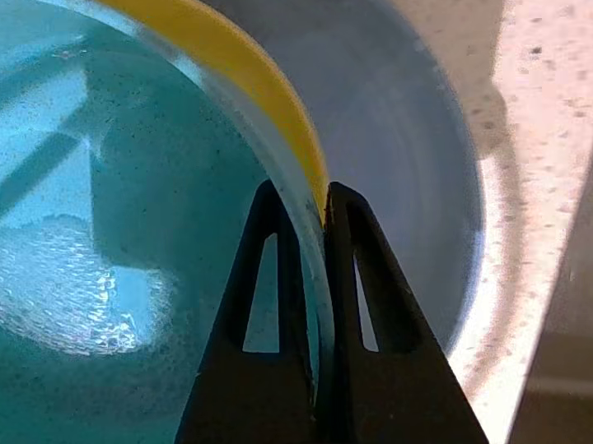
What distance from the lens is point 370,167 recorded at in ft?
0.594

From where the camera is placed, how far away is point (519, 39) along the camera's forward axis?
18.5 cm

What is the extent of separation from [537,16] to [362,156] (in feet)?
0.246

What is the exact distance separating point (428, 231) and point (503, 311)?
0.176ft

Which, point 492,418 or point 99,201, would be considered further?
point 492,418

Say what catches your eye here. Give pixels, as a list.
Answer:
- yellow bowl (235, 61)

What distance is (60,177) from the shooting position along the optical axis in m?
0.155

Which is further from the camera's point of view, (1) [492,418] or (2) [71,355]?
(1) [492,418]

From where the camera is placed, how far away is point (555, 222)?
0.205 m

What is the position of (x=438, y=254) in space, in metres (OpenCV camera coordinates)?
(0.048, 0.011, 0.189)

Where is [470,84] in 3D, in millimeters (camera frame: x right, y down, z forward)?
(59, -47, 187)

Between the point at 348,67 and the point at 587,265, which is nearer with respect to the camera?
the point at 348,67

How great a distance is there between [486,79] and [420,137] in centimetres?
3.4

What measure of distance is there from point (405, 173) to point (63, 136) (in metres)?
0.109

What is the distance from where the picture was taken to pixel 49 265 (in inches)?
6.22

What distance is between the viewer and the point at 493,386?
0.730 ft

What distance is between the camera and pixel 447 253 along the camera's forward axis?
188 mm

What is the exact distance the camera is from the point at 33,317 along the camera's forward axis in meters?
0.159
